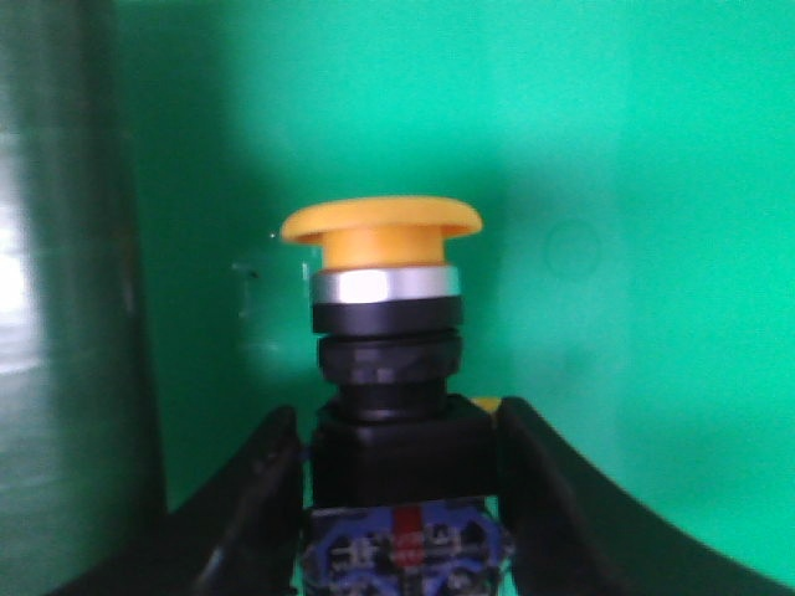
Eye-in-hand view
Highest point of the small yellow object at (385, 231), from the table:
43 mm.
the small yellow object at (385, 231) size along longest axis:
36 mm.
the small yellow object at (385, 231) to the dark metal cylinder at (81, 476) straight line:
57 mm.
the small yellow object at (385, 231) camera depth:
101 mm.
